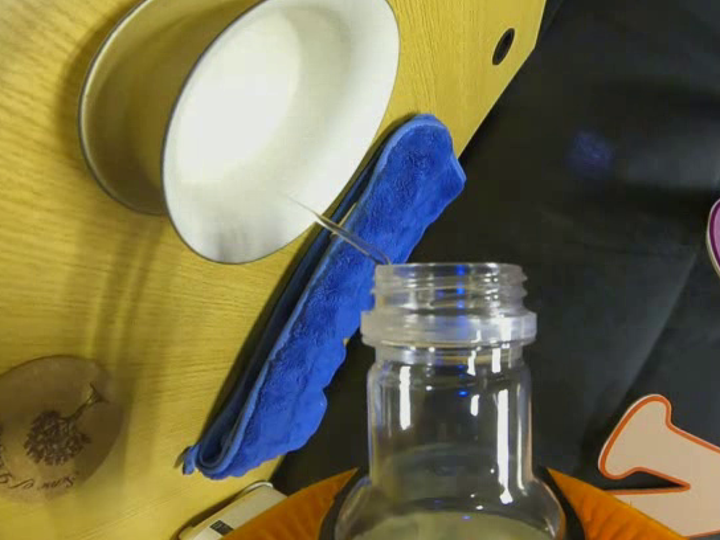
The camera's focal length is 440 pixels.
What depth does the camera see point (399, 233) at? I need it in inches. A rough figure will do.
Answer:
roughly 16 inches
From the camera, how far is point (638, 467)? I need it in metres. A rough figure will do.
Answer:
roughly 0.36 metres
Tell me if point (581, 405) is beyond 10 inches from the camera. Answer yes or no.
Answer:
yes
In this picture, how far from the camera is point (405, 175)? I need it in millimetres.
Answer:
roughly 356 millimetres
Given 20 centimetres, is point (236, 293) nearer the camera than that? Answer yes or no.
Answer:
no
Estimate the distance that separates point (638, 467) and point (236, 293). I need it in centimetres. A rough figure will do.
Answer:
roughly 47 centimetres
